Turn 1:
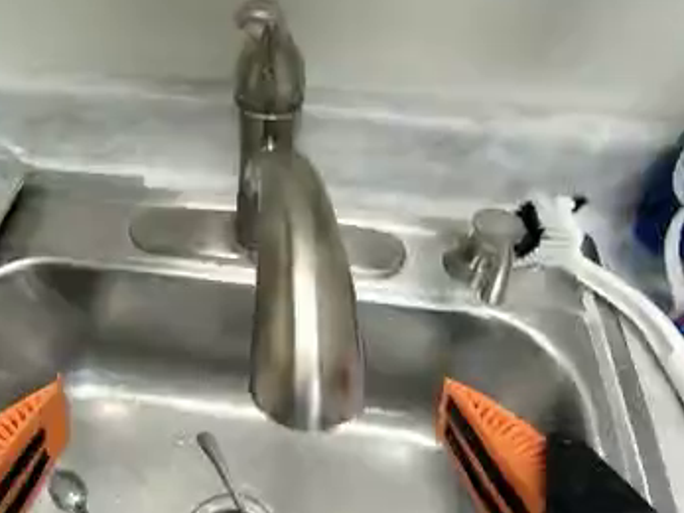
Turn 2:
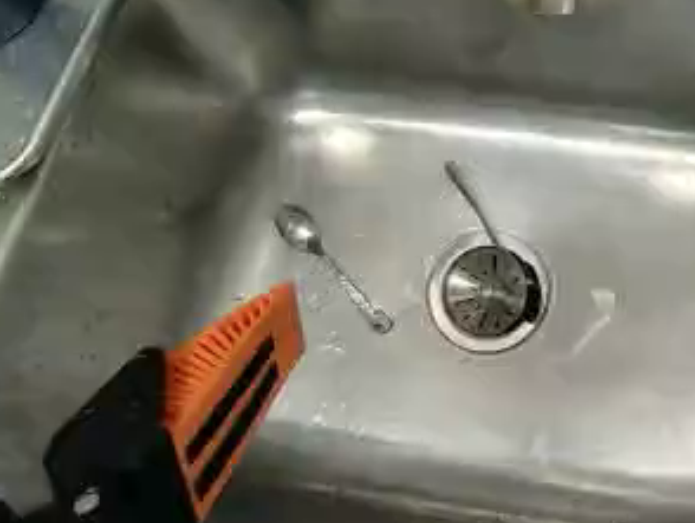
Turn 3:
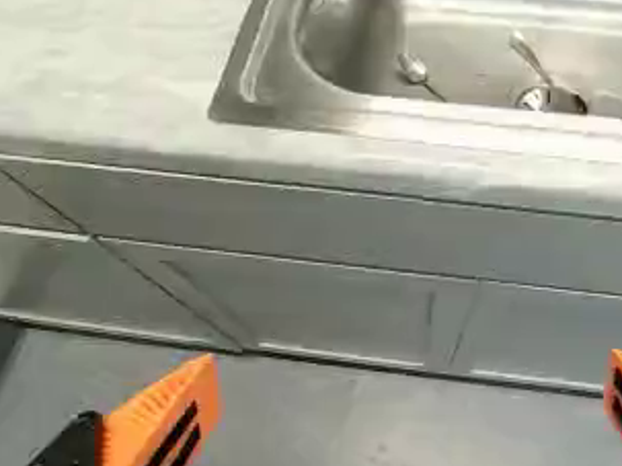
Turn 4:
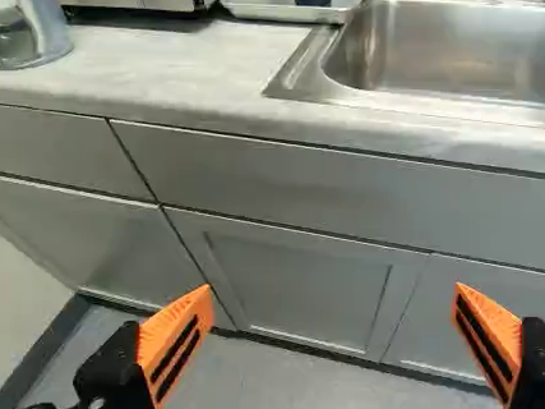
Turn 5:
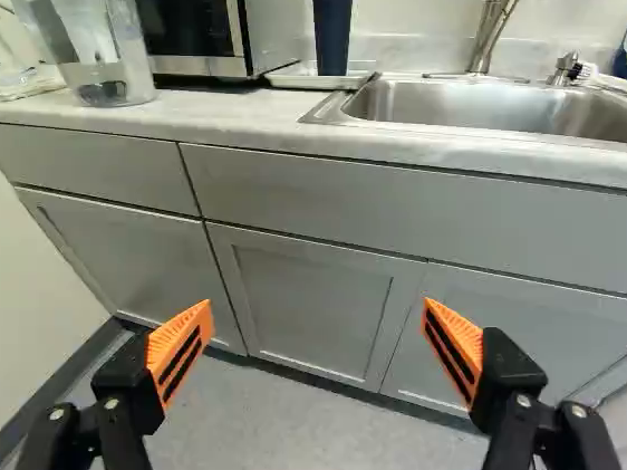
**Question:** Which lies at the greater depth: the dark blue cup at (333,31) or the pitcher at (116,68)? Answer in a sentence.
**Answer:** Depth comparison of the dark blue cup at (333,31) and the pitcher at (116,68): the farther is the dark blue cup.

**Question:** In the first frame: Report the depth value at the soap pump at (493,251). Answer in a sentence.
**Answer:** The range from the camera to the soap pump at (493,251) is 41.8 centimeters.

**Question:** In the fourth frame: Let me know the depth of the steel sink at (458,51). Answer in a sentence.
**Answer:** The steel sink at (458,51) lies at roughly 61.2 centimeters from the camera.

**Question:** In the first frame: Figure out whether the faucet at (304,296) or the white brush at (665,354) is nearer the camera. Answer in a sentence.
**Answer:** Between the white brush at (665,354) and the faucet at (304,296), the one more in the foreground is the faucet.

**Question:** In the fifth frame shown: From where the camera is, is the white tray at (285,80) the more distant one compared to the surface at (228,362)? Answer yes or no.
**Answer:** No

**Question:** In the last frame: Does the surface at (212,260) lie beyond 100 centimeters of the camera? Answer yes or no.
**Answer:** No

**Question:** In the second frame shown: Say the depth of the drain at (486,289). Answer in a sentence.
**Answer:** The depth of the drain at (486,289) is 53.6 centimeters.

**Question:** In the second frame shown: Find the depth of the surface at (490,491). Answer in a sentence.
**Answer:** The distance from the camera to the surface at (490,491) is 49.5 centimeters.

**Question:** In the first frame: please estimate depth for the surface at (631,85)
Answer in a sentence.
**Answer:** The surface at (631,85) lies at roughly 45.2 centimeters from the camera.

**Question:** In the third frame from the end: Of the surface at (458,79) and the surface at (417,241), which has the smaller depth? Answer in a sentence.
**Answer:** Comparing the surface at (458,79) with the surface at (417,241), the nearer to the camera is the surface at (417,241).

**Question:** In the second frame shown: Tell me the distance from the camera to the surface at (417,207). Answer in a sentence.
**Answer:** The surface at (417,207) has a depth from the camera of 56.6 centimeters.

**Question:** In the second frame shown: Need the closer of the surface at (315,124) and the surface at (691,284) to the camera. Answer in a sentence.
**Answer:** Of the surface at (315,124) and the surface at (691,284), the one in front from the camera's view is the surface at (691,284).

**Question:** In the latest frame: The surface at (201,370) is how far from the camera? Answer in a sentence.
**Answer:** The surface at (201,370) is at a depth of 97.3 centimeters.

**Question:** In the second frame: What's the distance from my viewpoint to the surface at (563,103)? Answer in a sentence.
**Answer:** The depth of the surface at (563,103) is 49.7 centimeters.

